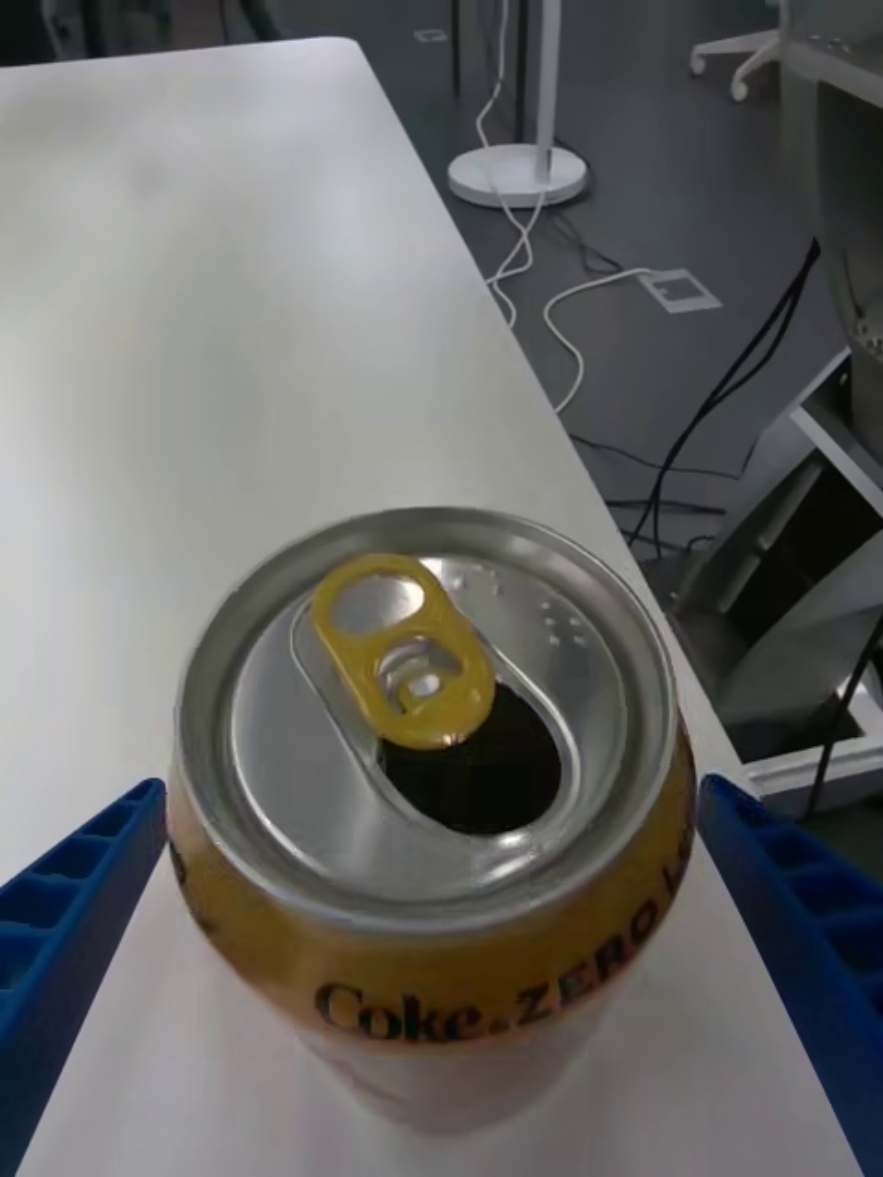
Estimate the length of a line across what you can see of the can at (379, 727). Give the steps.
True size ≈ 6.1 cm
Endpoints: (239, 588), (623, 971)
Apparent size = √((623 - 239)² + (971 - 588)²) = 542 px
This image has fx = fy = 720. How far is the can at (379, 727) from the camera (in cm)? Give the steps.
Depth = focal length · true size / apparent size = 720 · 6.1 / 542 = 8.1 cm
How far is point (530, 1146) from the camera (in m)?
0.153
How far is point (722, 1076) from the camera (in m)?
0.161
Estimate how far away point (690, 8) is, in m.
3.721
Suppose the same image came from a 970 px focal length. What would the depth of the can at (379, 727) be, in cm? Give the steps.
Depth = focal length · true size / apparent size = 970 · 6.1 / 542 = 10.9 cm
